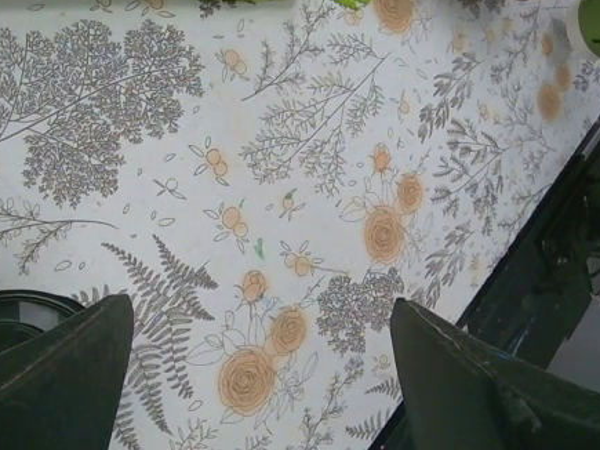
Depth check: which is nearer the camera, point (549, 405) or point (294, 239)?
1. point (549, 405)
2. point (294, 239)
-> 1
Measure the straight-line distance from point (222, 210) to point (549, 405).
1. 21.1 inches
2. 10.0 inches
-> 2
Range to point (548, 98)?
1. 21.2 inches
2. 45.8 inches
3. 9.8 inches
-> 1
How much further away from here is point (488, 322) than point (236, 381)?
1. 3.6 inches
2. 6.2 inches
-> 2
Work out which of point (222, 210) and point (436, 228) is closer to the camera.
1. point (436, 228)
2. point (222, 210)
-> 2
If you measured straight from point (548, 98) to point (488, 322) with a ruler, what would you get?
1. 1.2 inches
2. 2.4 inches
3. 4.6 inches
4. 9.0 inches
-> 4
